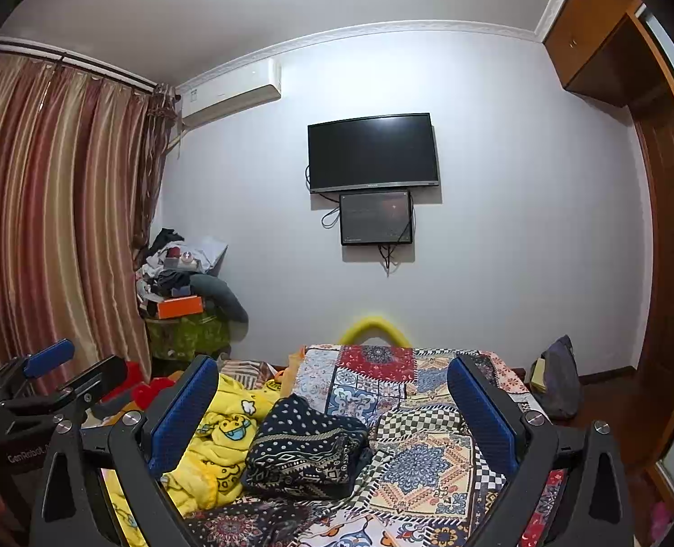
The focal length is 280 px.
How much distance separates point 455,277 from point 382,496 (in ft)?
4.301

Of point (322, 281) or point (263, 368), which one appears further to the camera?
point (322, 281)

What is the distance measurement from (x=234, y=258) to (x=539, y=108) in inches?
90.32

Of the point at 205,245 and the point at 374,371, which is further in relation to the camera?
the point at 205,245

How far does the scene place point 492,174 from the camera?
134.3 cm

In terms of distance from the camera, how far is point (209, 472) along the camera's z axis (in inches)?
15.55

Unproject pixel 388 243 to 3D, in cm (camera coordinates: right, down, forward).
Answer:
(28.1, -16.4, 148.2)

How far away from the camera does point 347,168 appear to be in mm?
1485

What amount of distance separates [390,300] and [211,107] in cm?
184.0

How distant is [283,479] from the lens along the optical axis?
0.375m

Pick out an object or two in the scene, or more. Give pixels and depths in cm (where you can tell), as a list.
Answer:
- bedspread (420, 457): 42.5 cm
- dark bag (560, 376)

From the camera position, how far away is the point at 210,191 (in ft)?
5.886

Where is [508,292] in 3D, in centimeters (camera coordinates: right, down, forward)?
(100.1, 10.2, 138.9)

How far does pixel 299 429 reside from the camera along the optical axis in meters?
0.480

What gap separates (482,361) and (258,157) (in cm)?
170.3

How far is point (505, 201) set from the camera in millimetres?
1342

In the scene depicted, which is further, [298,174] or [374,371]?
[298,174]

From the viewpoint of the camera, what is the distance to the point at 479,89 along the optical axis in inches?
50.39
